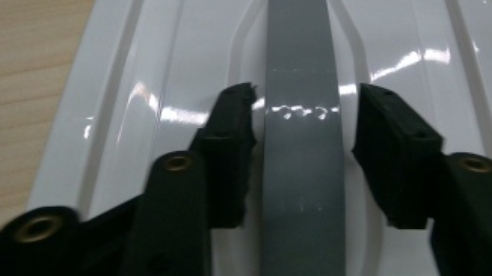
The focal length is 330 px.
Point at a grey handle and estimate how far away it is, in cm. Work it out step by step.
Position in the image: (301, 133)
Edge pixels: (264, 132), (341, 132)
Span in the image = 341 - 264 = 77 px
Physical span ≈ 2.2 cm
Depth = focal length * physical span / span in the image = 330 * 2.2 / 77 = 9.4 cm
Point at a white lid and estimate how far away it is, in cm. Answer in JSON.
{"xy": [145, 50], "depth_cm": 13.9}
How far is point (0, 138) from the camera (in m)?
0.123
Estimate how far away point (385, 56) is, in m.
0.137
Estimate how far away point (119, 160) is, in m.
0.120
